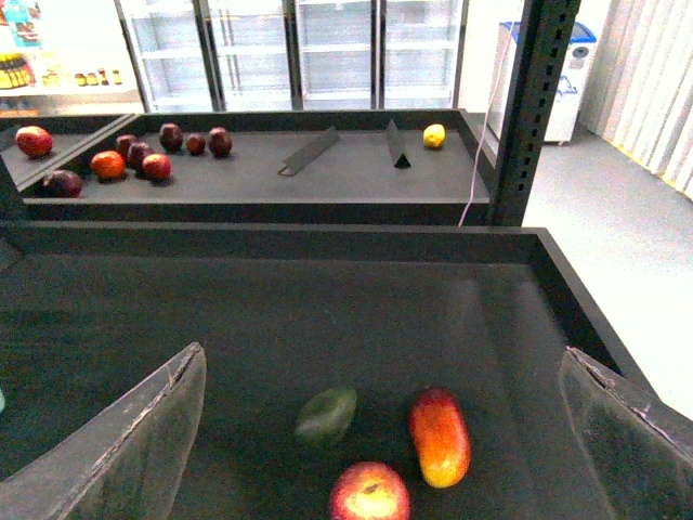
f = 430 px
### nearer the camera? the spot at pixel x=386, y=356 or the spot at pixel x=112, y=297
the spot at pixel x=386, y=356

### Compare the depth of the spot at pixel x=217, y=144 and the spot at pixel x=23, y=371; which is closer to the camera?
the spot at pixel x=23, y=371

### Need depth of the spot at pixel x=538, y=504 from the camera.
approx. 46.3 cm

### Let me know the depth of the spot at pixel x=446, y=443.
approx. 47.5 cm

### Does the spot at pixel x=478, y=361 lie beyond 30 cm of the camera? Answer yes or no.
yes

